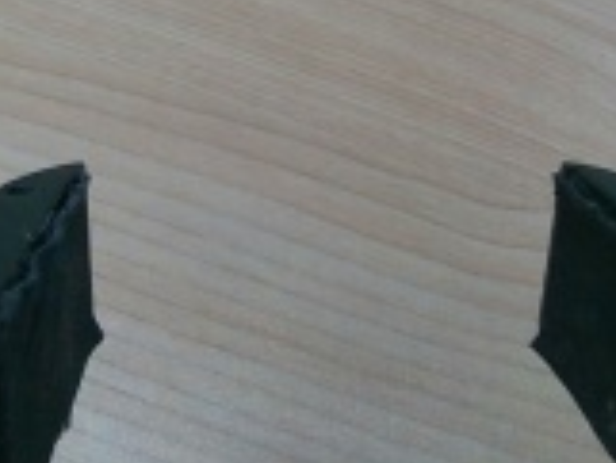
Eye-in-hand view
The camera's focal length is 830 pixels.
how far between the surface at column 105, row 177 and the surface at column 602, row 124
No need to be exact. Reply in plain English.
Around 5 inches.

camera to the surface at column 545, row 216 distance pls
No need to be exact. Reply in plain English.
Depth: 7 inches.

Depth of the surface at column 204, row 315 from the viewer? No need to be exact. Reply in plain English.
Its depth is about 6 inches.

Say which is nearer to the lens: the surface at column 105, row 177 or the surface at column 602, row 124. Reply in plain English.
The surface at column 105, row 177.

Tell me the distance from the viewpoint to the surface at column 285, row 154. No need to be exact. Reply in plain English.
Approximately 7 inches.

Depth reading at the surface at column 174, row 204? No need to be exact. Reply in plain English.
Around 7 inches.

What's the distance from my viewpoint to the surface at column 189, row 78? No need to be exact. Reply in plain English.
The camera is 8 inches from the surface at column 189, row 78.

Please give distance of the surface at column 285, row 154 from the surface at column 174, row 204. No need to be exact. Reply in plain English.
Estimated: 1 inch.

